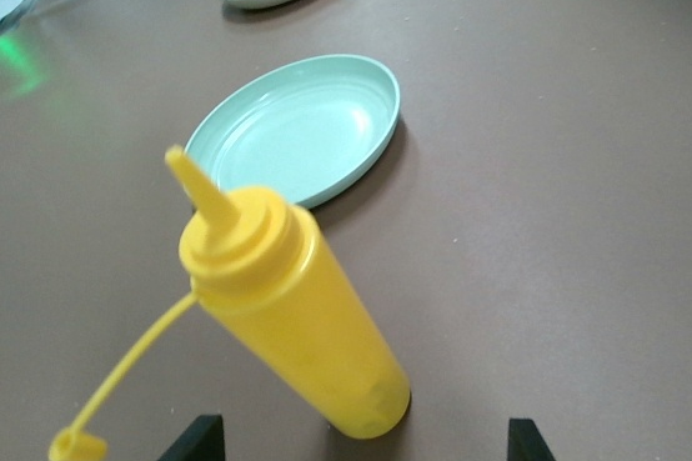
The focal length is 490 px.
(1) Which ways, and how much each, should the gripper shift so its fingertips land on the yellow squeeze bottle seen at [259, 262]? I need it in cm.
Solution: 3.2 cm left, 5.9 cm up and 1.3 cm back
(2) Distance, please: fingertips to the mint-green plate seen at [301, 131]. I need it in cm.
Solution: 32.4 cm
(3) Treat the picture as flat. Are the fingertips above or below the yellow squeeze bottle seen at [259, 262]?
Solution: below
